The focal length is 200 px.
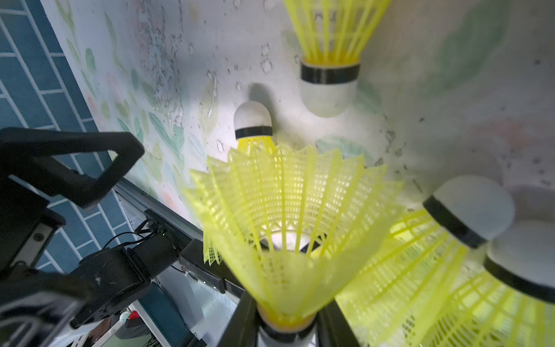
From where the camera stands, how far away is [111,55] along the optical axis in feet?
0.883

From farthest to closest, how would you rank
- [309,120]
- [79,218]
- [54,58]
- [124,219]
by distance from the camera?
[124,219] > [79,218] > [54,58] > [309,120]

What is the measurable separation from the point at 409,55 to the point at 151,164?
35.9cm

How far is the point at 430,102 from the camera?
0.092 metres

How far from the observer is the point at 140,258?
1.106 feet

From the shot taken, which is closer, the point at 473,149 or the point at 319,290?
the point at 319,290

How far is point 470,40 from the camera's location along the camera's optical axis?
0.257 ft

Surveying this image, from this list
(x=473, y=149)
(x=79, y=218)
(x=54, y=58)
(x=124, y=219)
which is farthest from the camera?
(x=124, y=219)

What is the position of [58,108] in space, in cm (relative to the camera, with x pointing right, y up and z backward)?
(-46.8, 13.0, -44.6)

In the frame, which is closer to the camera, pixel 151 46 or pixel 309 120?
pixel 309 120

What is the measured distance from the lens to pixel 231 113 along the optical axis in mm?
175

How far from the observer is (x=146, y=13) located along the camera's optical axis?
19.3 centimetres

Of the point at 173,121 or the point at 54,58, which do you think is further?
the point at 54,58

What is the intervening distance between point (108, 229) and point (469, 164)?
2.475ft

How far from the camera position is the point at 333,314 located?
0.229ft

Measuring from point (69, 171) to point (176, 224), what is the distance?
224mm

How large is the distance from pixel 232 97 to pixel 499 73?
6.04 inches

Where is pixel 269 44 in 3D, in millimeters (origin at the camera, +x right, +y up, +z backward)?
(-5, 76, -130)

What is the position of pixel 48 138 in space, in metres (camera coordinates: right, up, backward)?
(-0.140, 0.020, -0.127)

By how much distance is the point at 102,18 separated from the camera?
0.246 metres

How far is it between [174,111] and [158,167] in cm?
12.7

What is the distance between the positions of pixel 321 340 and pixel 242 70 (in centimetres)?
15.3

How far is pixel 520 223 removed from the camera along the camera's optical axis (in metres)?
0.084
